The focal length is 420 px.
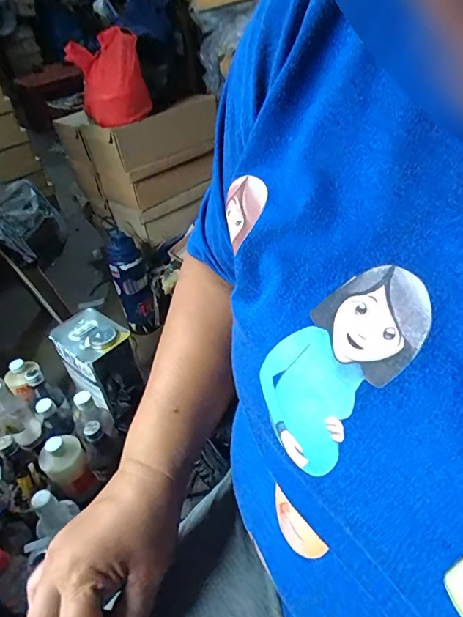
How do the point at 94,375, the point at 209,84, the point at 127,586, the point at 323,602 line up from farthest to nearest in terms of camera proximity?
the point at 209,84 > the point at 94,375 > the point at 127,586 > the point at 323,602

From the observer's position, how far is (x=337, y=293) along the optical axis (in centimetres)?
17.8

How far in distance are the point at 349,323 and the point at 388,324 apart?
0.050ft

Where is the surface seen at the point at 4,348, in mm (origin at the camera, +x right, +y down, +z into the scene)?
(-672, 118, 1256)

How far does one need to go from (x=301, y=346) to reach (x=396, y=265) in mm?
50

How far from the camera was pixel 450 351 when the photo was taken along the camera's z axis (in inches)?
5.85

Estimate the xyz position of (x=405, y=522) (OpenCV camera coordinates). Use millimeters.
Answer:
(58, 72, 142)

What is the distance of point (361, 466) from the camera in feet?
0.507

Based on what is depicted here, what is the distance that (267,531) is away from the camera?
0.230 m

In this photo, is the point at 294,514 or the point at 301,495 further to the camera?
the point at 294,514

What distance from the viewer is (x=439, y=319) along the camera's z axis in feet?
0.505

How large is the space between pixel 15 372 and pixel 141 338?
1.159ft

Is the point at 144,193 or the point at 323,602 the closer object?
the point at 323,602

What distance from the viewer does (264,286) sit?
200mm

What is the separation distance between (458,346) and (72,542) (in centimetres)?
24.6

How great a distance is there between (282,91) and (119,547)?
0.267 meters

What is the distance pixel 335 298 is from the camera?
0.584 ft

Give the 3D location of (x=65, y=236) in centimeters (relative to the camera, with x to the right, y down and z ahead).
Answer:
(-64.7, -28.1, 165.2)

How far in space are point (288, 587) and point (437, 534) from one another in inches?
4.54

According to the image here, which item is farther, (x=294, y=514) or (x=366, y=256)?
(x=294, y=514)

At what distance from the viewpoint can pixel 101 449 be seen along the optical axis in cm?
76.6

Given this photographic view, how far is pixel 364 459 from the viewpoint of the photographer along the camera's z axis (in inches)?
6.06

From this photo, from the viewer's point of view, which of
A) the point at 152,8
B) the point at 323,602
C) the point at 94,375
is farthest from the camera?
the point at 152,8
